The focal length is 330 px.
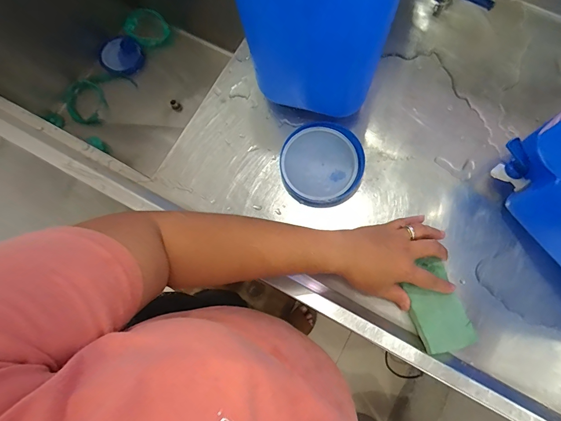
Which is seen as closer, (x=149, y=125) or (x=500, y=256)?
(x=500, y=256)

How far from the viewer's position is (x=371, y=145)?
497 mm

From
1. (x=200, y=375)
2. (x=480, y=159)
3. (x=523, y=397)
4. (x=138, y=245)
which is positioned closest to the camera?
(x=200, y=375)

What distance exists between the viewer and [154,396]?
185mm

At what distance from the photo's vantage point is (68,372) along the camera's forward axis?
18.4 centimetres

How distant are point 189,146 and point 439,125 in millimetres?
386

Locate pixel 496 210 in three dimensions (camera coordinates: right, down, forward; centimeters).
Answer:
(30.9, 0.0, 45.2)

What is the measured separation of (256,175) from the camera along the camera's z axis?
51.6cm

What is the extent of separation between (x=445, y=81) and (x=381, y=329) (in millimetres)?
393

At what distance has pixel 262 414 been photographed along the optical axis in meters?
0.215

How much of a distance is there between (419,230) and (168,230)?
294mm

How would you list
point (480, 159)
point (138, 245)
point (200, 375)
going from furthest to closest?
point (480, 159) > point (138, 245) > point (200, 375)

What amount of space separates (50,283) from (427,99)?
518 mm

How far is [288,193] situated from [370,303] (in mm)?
196

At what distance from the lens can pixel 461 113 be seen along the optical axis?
0.495 meters

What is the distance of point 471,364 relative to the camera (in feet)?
1.336

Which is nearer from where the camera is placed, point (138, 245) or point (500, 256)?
point (138, 245)

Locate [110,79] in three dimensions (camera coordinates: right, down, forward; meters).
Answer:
(-0.494, -0.383, 1.032)

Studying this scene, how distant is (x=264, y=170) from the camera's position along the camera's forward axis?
0.517 metres

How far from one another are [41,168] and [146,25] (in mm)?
535

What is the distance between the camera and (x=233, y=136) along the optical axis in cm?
53.3

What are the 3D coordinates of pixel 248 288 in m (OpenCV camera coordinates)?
(-0.121, 0.310, 1.357)
